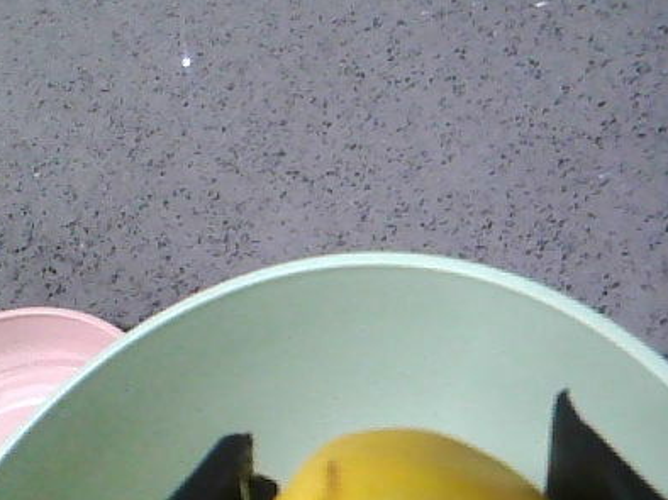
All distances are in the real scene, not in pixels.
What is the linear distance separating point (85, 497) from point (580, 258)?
6.80 inches

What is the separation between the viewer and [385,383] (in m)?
0.223

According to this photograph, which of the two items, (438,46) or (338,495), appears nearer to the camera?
(338,495)

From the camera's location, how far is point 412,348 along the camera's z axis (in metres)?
0.210

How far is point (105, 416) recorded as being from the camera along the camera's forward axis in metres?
0.216

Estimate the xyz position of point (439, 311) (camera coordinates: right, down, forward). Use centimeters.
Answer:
(2.5, 1.4, 19.6)

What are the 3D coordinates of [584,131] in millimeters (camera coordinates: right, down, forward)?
(94, -45, 311)

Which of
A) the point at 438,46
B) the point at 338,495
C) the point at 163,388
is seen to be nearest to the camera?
the point at 338,495

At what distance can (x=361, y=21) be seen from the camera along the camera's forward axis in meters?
0.396

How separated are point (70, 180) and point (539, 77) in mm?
230

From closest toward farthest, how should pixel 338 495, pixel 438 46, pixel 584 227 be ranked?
pixel 338 495 < pixel 584 227 < pixel 438 46

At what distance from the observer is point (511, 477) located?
88 millimetres

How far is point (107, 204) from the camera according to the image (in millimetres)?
398

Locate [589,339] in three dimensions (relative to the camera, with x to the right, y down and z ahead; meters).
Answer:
(0.052, 0.018, 0.167)

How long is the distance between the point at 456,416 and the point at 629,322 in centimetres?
7.8

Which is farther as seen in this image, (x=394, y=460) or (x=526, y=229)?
(x=526, y=229)

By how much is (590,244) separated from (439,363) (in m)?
0.101

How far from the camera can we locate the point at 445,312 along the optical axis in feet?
0.641

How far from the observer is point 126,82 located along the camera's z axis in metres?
0.445

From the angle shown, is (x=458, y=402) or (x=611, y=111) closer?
(x=458, y=402)

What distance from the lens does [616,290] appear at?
10.69 inches

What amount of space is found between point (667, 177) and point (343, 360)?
0.143 meters

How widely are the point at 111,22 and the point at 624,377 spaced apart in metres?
0.394
